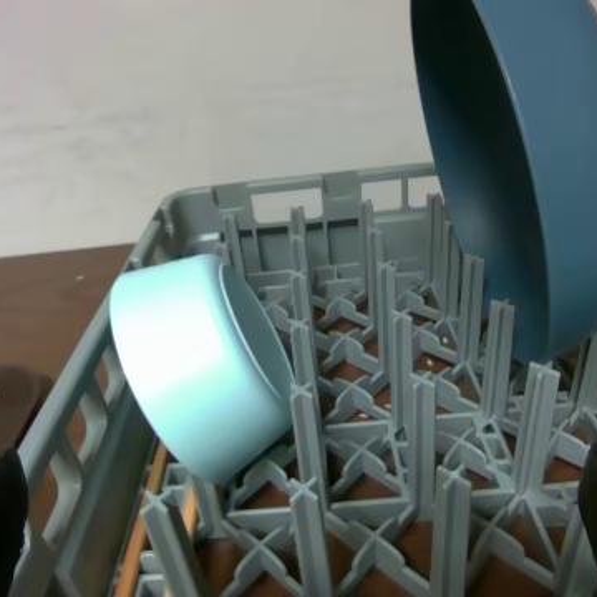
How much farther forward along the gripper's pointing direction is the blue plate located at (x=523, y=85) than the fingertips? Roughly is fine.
11cm
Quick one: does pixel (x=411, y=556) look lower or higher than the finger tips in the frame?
lower
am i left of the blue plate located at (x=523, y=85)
yes
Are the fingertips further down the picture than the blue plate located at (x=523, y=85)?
yes
